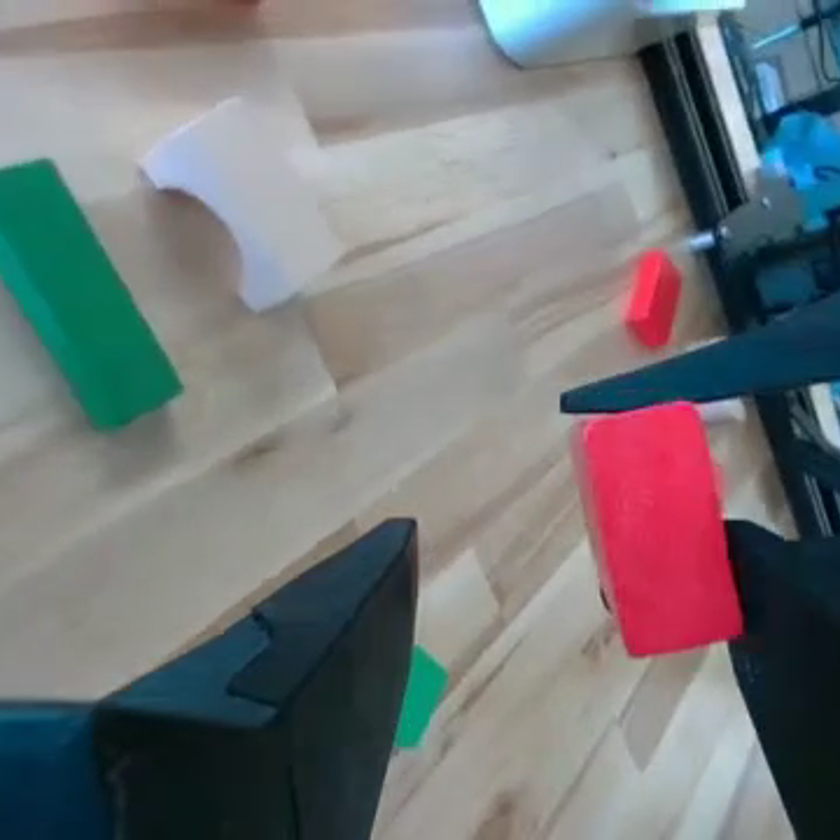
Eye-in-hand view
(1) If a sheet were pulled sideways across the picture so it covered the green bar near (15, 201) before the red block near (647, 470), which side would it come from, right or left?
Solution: left
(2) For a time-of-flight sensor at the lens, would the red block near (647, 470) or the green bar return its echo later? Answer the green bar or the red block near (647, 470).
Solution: the green bar
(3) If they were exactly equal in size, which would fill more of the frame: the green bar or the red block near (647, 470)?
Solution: the red block
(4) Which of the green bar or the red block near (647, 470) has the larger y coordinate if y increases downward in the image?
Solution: the red block
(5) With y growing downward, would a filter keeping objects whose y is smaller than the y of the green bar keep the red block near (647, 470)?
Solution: no
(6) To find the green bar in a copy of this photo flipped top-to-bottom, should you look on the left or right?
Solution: left
